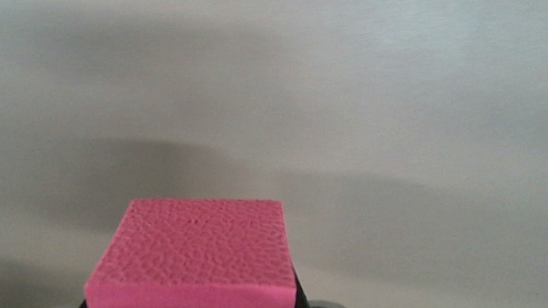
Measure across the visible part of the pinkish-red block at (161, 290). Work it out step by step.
Physical size ≈ 5.5 cm
Edges: (85, 290), (294, 290)
Size in the image = 294 − 85 = 209 px
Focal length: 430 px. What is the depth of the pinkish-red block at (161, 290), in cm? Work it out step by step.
Depth = focal length × physical size ÷ size in the image = 430 × 5.5 ÷ 209 = 11.3 cm
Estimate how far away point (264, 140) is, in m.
0.269
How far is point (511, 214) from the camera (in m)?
0.268
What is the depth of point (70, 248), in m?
0.297
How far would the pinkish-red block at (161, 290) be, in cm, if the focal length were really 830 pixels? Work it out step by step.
Depth = focal length × physical size ÷ size in the image = 830 × 5.5 ÷ 209 = 21.8 cm
